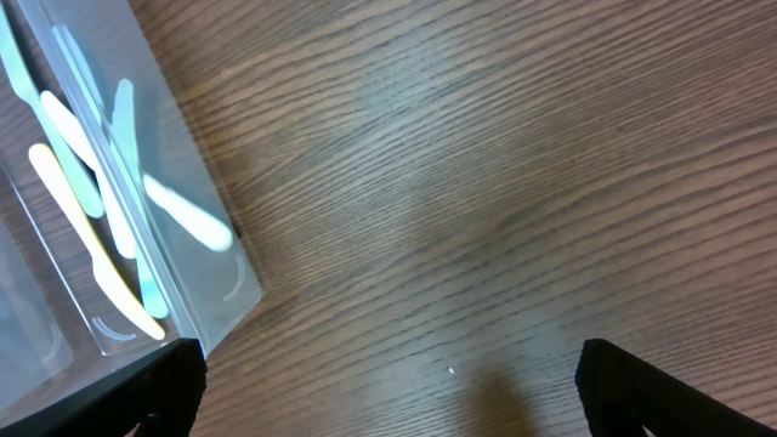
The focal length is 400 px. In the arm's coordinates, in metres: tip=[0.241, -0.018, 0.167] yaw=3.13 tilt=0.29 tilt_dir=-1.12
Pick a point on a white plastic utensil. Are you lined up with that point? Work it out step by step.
White plastic utensil: at (46, 168)
Going straight down, the gripper lands at: (420, 223)
Error right in the picture ≈ -0.284 m
Error up in the picture ≈ 0.034 m
Picture right, in the arm's axes = (cos(yaw), sin(yaw)) = (cos(3.13), sin(3.13)) = (-1.000, 0.012)
Picture up, in the arm's axes = (-sin(yaw), cos(yaw)) = (-0.012, -1.000)
Move = error right × picture right + error up × picture up = -0.284 × (-1.000, 0.012) + 0.034 × (-0.012, -1.000) = (0.284, -0.037) m
New position = tip + move = (0.241, -0.018) + (0.284, -0.037) = (0.525, -0.055) m
Distance to move = √(0.284² + (-0.037)²) = 0.286 m
Lined up (within 0.02 m)? 0.286 ≥ 0.02, so no
